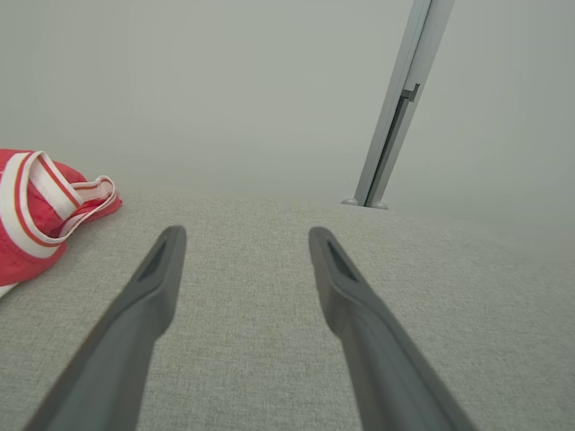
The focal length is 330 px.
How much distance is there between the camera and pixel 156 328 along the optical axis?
7.7 centimetres

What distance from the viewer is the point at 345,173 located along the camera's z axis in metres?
0.755

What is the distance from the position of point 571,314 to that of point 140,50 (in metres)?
0.748

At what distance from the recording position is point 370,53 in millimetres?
636

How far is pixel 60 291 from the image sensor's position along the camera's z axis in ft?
0.777

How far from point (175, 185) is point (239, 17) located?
377 mm

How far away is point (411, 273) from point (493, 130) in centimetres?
54.9

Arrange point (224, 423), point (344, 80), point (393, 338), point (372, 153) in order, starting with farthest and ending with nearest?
point (372, 153)
point (344, 80)
point (224, 423)
point (393, 338)

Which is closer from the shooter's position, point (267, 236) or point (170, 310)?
point (170, 310)

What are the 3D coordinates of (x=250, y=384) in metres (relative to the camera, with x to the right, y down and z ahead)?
(-0.023, 0.105, 0.202)

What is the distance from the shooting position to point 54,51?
0.605m

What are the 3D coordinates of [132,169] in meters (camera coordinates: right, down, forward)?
(-0.356, -0.106, 0.730)

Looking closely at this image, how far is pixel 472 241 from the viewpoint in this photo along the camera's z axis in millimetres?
409

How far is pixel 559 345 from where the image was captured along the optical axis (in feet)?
0.910

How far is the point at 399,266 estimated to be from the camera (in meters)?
0.338

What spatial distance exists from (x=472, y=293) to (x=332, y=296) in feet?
0.949

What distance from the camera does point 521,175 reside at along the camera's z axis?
2.520 feet

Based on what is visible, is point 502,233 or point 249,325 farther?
point 502,233

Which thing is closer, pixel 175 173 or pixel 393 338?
pixel 393 338

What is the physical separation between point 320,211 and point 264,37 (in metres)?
0.390

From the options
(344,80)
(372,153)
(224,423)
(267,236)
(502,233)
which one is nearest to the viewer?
(224,423)

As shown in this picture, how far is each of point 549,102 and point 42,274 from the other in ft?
2.933

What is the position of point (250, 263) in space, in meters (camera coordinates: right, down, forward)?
(-0.034, 0.044, 0.303)
